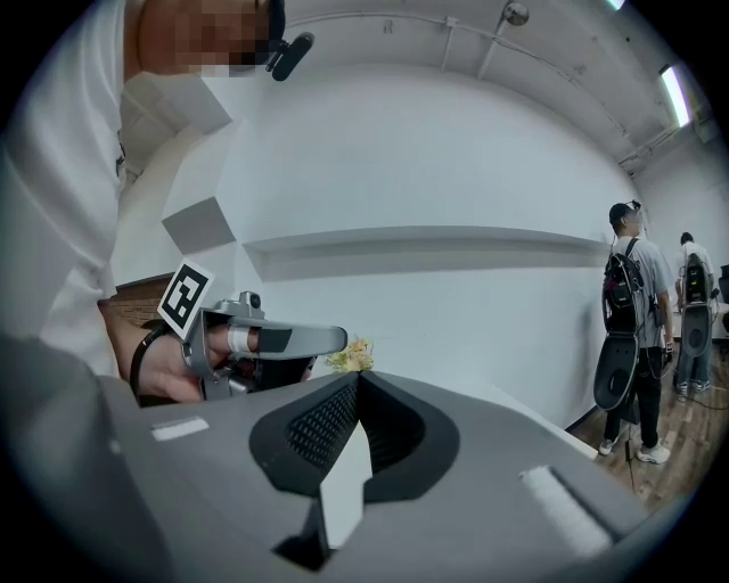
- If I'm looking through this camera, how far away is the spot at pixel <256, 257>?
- 0.744 metres
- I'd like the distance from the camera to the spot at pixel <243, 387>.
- 0.119 metres
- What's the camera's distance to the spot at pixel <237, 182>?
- 0.581 metres
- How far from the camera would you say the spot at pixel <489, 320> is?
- 0.718 metres
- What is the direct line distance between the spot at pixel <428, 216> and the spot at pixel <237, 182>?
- 0.826 metres
